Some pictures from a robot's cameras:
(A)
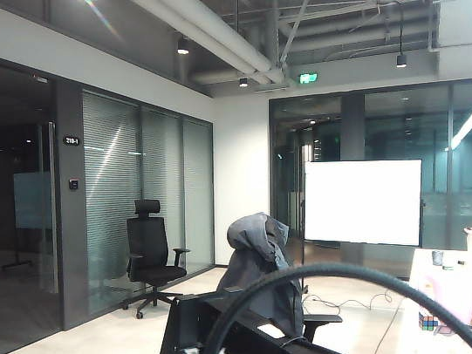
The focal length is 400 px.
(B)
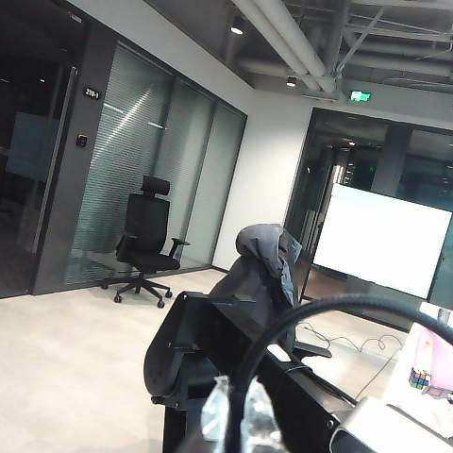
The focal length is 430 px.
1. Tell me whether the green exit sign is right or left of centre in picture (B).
right
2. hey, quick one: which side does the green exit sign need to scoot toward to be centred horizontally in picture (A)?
left
